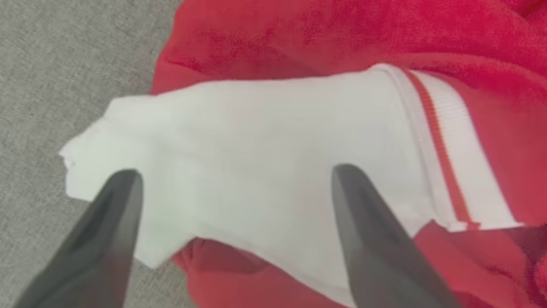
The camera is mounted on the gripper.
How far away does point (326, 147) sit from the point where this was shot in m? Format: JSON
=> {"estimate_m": 0.144}
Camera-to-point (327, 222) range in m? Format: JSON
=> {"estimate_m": 0.142}
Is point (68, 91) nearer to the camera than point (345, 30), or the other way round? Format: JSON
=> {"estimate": "point (345, 30)"}
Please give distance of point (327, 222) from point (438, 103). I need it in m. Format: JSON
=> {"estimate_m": 0.047}
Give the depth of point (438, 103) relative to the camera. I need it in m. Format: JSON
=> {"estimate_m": 0.139}
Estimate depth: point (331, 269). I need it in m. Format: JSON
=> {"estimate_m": 0.141}
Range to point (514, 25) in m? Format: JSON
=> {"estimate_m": 0.147}
